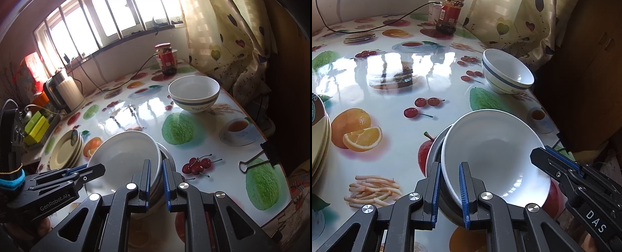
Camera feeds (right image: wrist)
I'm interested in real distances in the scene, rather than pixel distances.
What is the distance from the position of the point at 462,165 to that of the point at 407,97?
0.521 feet

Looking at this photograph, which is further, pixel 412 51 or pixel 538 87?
pixel 538 87

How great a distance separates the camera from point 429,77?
261 millimetres

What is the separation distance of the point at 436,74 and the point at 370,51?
0.549ft

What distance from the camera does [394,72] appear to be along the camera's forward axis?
241mm

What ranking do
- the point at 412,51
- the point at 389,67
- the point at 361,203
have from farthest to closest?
the point at 412,51 → the point at 389,67 → the point at 361,203

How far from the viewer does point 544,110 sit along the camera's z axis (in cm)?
33.5

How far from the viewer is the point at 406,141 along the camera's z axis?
0.590 ft

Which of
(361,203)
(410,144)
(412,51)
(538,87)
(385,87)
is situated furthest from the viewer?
(538,87)

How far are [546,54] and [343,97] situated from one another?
0.70 metres

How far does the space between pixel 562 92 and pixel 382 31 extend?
0.99m

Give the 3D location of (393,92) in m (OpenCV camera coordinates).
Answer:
(-0.115, -0.054, 0.216)

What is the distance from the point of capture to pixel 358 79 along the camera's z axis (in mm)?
205

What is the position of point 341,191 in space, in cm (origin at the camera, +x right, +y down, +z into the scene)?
(-13.7, 7.4, 11.4)

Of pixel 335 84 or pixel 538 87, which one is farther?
pixel 538 87

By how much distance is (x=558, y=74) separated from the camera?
0.81 m

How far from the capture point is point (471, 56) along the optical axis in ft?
1.19

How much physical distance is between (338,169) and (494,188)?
0.591 feet

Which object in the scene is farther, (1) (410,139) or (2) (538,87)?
(2) (538,87)

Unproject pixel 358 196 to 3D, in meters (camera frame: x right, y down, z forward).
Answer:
(-0.115, 0.077, 0.121)

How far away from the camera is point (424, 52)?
12.14 inches

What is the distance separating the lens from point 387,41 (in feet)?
0.97

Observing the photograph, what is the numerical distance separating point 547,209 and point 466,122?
0.628 feet
